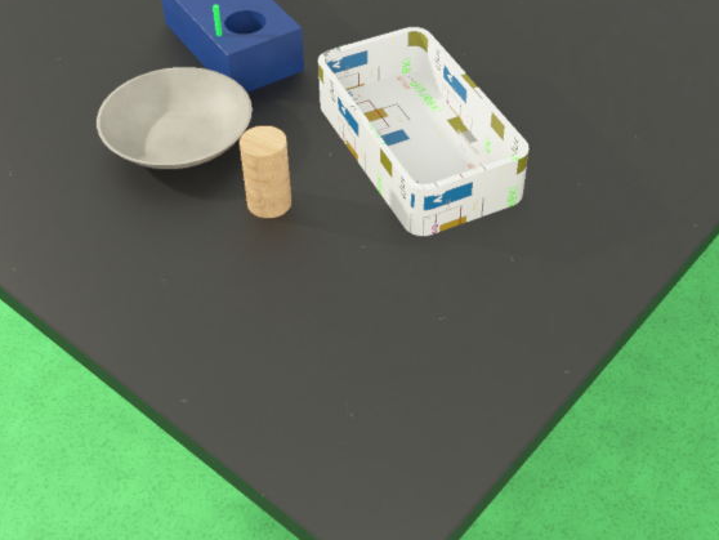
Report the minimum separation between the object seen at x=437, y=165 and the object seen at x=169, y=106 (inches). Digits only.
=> 3.1
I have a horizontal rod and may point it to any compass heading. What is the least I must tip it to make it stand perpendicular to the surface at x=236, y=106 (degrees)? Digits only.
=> 43
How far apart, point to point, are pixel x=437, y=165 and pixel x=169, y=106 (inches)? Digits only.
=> 12.2
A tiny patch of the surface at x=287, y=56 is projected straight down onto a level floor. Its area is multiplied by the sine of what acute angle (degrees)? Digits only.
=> 0
